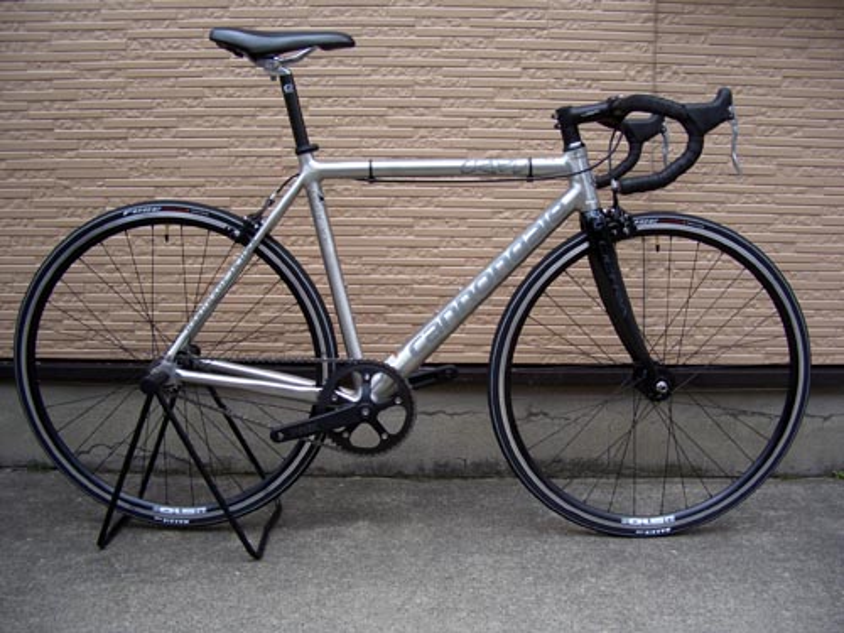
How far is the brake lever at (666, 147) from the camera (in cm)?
184.3
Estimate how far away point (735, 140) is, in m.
1.442
